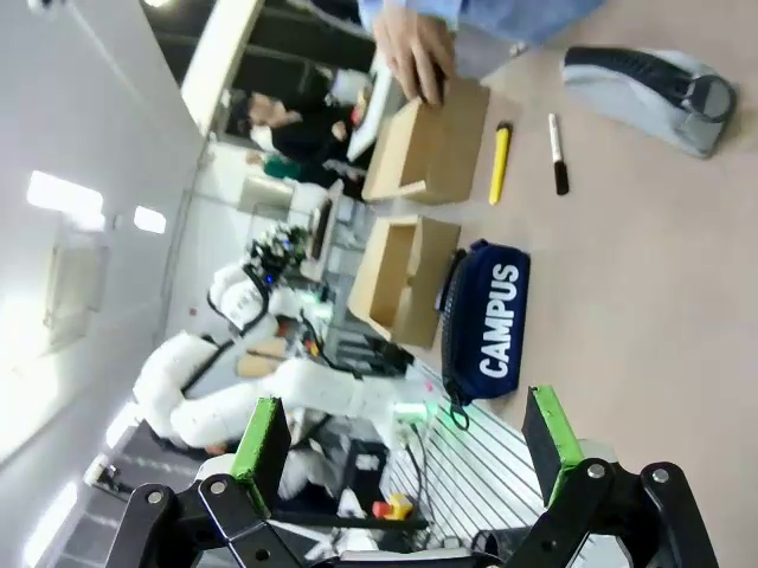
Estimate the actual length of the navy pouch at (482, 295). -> The longest side of the navy pouch at (482, 295) is approximately 20.3 centimetres.
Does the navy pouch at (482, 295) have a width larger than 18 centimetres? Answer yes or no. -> No.
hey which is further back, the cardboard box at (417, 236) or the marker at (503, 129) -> Given the cardboard box at (417, 236) and the marker at (503, 129), the farther one from the lens is the cardboard box.
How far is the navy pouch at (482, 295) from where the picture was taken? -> Looking through the camera, the navy pouch at (482, 295) is about 55.7 centimetres away.
